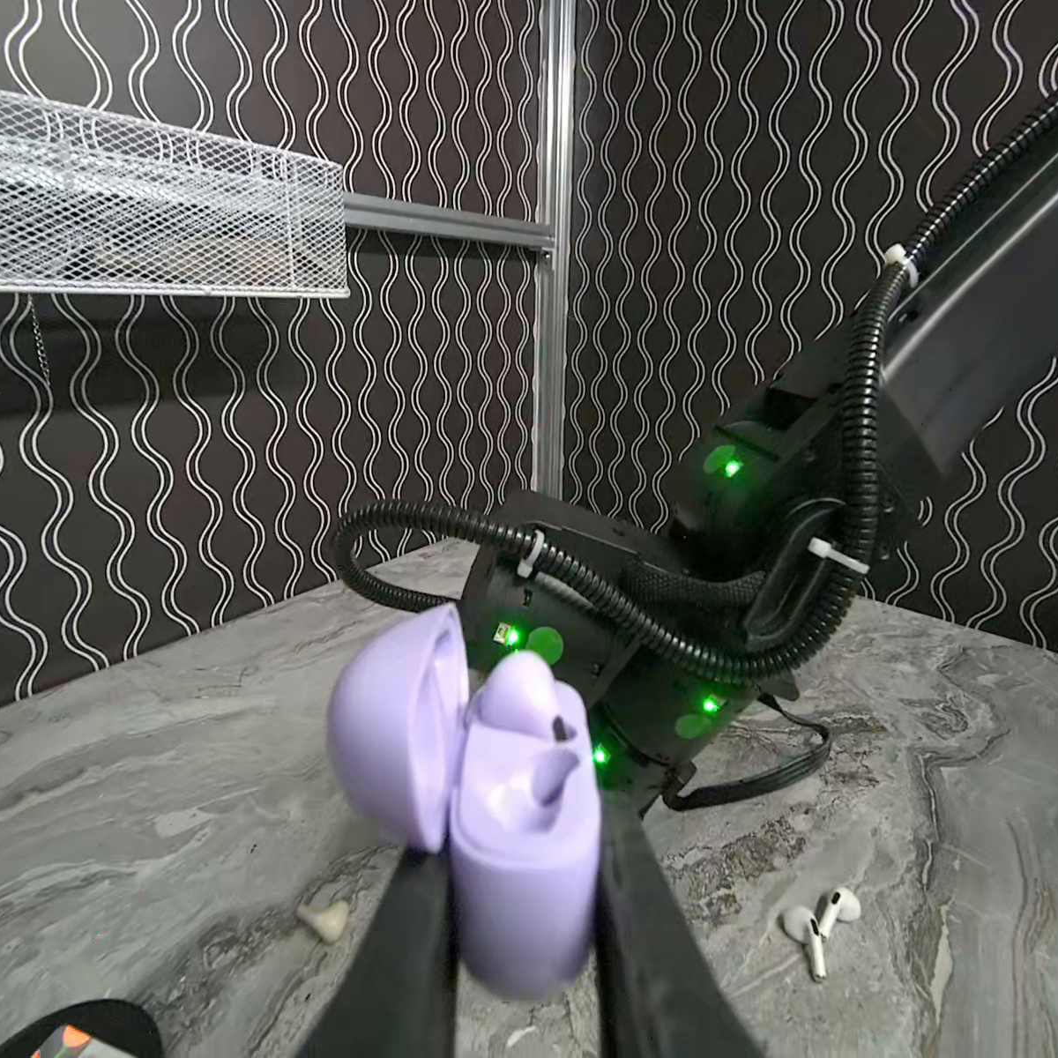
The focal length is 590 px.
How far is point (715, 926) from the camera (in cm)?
32.5
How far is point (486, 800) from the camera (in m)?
0.080
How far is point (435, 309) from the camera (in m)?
0.812
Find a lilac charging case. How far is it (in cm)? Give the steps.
Pixel: (473, 777)
Opposite edges: (419, 848), (587, 729)
Size in the image = √((587 − 419)² + (848 − 729)²) = 206 px
Actual size ≈ 2.9 cm
Distance from the camera = focal length × actual size ÷ size in the image = 590 × 2.9 ÷ 206 = 8.3 cm
